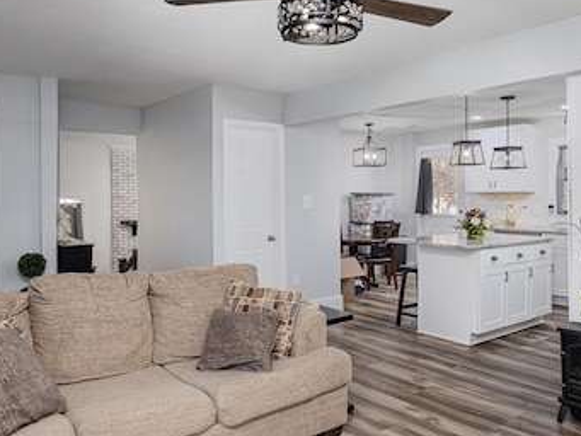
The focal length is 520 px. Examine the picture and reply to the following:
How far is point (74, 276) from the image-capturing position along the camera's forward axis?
286 cm

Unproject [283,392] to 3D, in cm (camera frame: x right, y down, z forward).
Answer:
(-3, 89, 271)

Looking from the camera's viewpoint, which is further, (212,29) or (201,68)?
(201,68)

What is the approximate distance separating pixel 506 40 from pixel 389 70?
1158 mm

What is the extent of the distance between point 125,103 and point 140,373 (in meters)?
4.60

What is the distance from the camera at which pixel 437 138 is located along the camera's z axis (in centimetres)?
927

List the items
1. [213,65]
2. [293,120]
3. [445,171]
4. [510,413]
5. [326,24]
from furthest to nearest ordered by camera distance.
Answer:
[445,171], [293,120], [213,65], [510,413], [326,24]

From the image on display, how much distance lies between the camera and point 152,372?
283 cm

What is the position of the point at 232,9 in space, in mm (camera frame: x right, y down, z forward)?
(-369, -1337, 3308)

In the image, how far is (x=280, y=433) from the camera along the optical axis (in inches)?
108

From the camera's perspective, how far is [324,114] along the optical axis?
5504 millimetres

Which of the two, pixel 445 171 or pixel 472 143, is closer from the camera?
pixel 472 143

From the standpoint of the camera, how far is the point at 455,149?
654 cm

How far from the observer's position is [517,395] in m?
3.69

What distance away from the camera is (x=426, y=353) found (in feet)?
15.3

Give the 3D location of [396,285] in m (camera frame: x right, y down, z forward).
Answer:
(1.64, 1.04, 8.16)

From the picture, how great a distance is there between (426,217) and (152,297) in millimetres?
7189

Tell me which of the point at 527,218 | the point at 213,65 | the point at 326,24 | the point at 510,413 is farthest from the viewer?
the point at 527,218

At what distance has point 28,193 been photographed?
525 cm

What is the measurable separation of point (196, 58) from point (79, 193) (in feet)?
18.9

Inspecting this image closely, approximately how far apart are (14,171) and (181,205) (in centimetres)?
175

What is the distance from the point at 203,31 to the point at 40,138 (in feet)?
8.34

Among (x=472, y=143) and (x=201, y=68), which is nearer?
(x=201, y=68)
